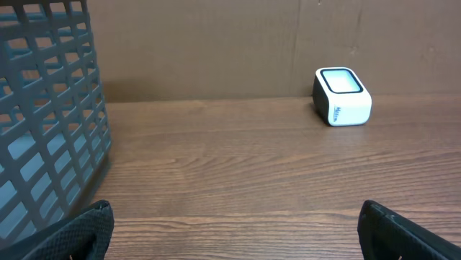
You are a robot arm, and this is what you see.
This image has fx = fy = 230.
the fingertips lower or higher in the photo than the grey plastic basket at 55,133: lower
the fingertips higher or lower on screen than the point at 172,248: higher
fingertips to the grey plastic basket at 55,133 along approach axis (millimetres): 131
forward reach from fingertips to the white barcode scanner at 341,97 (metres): 0.372
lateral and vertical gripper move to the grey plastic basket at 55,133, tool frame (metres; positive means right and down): -0.173, 0.030
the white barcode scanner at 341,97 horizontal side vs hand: right
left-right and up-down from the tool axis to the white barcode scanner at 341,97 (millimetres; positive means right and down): 216, 71
